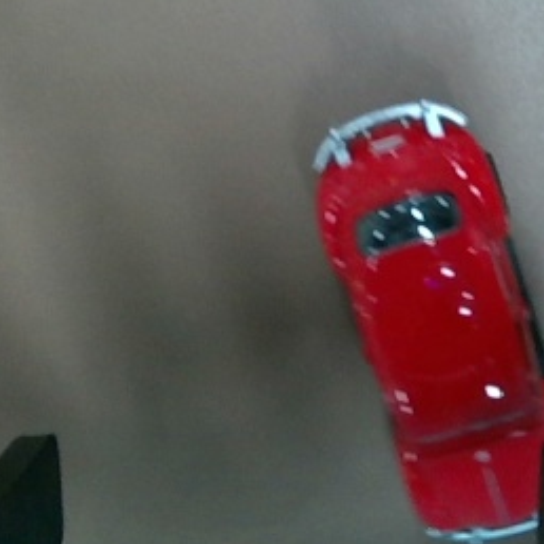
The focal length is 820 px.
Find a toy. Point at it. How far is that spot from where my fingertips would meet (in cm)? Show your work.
Where the fingertips would meet: pixel (307, 462), depth ~ 16.4 cm
Toy: pixel (414, 226), depth ~ 17.9 cm
Ahead = object depth - fingertip depth = 17.9 - 16.4 = 1.5 cm
Right of the fingertips ~ 2.2 cm
Down from the fingertips ~ -4.6 cm
Total distance = sqrt(ahead**2 + right**2 + down**2) = sqrt(1.5**2 + 2.2**2 + (-4.6)**2) = 5.3 cm
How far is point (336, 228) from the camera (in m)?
0.184
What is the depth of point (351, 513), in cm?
22.9
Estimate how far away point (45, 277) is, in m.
0.226
